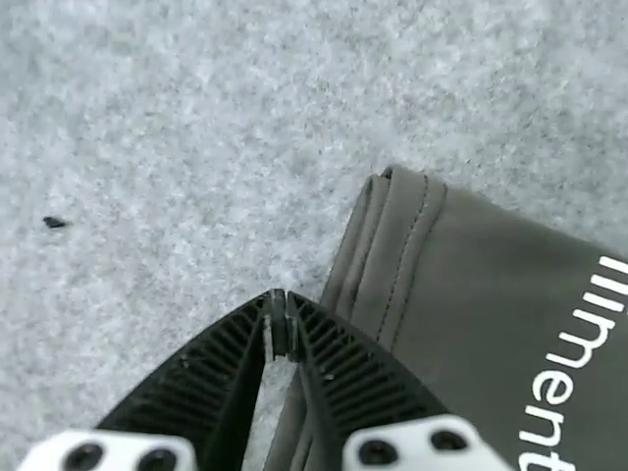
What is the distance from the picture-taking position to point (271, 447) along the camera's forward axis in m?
0.143

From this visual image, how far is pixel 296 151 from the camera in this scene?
0.461 feet

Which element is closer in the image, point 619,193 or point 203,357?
point 203,357

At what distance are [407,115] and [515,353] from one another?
0.083m

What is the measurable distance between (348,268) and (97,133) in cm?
8.8

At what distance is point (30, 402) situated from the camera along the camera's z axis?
143 mm

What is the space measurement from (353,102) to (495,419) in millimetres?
110

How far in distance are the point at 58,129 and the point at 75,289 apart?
1.97 inches

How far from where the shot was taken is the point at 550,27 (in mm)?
141

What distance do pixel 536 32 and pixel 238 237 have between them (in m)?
0.114

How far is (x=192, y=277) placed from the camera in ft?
0.467

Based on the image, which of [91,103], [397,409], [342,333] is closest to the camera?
[397,409]

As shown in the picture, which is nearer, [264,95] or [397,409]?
[397,409]

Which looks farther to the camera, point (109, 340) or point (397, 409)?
point (109, 340)

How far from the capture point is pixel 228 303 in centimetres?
14.3

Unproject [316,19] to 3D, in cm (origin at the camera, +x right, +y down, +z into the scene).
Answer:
(0.4, -6.5, 13.8)

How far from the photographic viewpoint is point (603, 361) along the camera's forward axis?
14.2 cm

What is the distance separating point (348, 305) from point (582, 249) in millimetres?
75

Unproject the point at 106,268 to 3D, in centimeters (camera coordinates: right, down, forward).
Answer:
(-6.2, 1.2, 14.1)

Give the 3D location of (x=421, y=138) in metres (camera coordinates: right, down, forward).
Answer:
(0.038, -0.029, 0.141)

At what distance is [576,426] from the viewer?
144 mm

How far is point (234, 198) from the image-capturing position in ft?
0.462

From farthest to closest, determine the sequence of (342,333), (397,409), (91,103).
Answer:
(91,103) → (342,333) → (397,409)
